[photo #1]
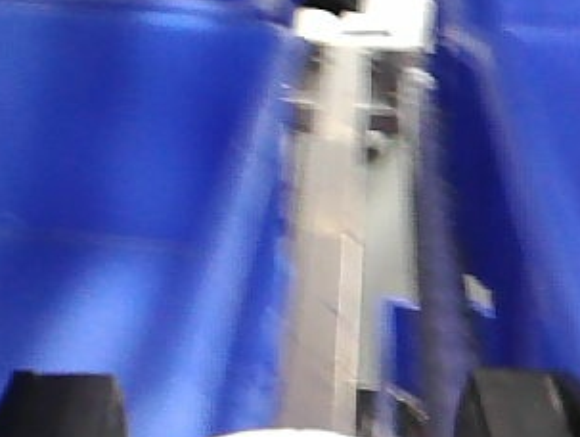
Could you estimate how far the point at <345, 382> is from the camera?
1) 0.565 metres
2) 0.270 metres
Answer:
1
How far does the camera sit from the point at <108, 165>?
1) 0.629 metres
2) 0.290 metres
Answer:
1
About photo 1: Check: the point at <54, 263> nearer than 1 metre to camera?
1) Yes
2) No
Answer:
1
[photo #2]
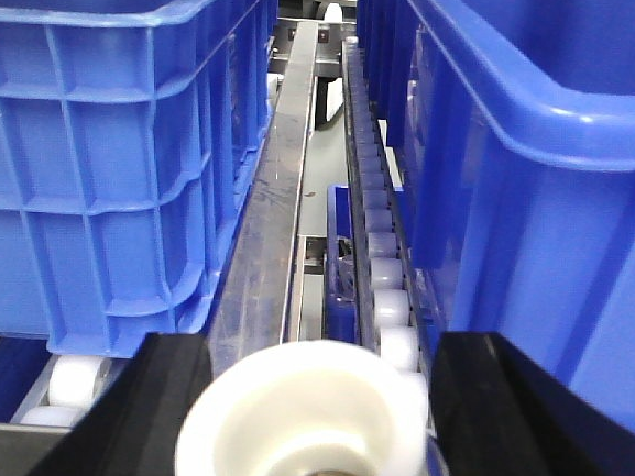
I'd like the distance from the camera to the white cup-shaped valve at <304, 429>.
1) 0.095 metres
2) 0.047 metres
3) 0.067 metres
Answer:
1
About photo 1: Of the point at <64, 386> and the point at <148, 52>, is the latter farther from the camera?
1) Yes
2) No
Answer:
1
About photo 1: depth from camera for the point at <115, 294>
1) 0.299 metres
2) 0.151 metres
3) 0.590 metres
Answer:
3
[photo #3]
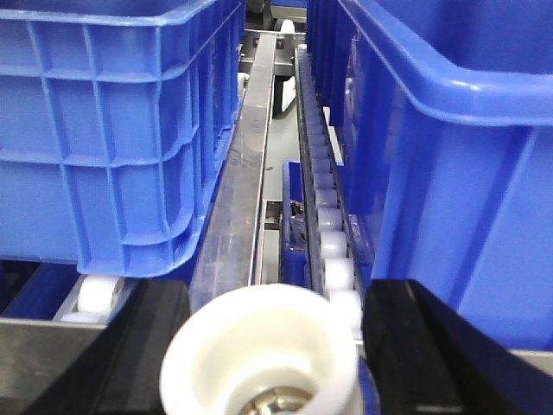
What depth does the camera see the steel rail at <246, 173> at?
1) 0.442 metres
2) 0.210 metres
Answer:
1
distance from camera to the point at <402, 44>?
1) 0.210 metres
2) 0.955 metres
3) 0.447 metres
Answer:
1
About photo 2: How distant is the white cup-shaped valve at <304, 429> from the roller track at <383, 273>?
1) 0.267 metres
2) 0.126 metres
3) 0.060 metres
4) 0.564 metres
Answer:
1
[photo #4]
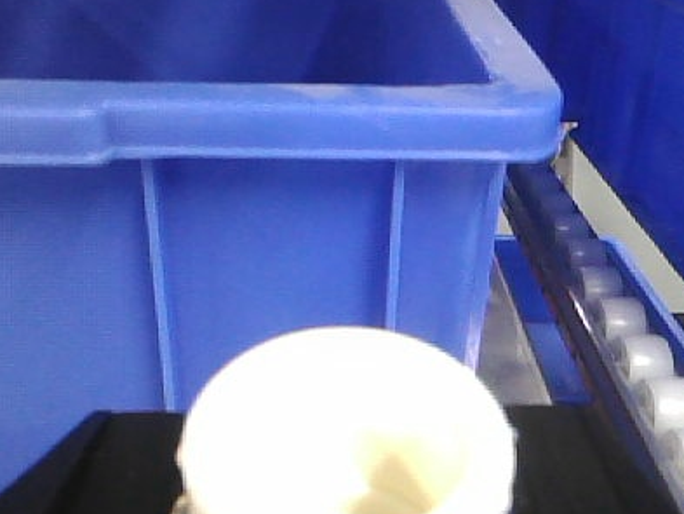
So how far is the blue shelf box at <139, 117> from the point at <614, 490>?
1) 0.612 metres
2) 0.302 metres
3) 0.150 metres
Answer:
3
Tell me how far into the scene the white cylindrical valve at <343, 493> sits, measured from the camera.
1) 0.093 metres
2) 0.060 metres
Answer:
1
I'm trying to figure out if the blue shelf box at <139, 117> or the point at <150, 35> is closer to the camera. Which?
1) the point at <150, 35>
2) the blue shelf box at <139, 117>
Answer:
2
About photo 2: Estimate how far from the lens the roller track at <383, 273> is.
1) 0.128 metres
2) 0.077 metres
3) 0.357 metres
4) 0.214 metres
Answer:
3
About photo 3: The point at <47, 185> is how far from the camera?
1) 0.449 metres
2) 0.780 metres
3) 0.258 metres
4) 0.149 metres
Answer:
3
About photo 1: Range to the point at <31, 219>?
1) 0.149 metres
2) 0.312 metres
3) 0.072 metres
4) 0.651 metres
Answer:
4
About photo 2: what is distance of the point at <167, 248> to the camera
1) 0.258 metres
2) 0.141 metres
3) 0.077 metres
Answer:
1
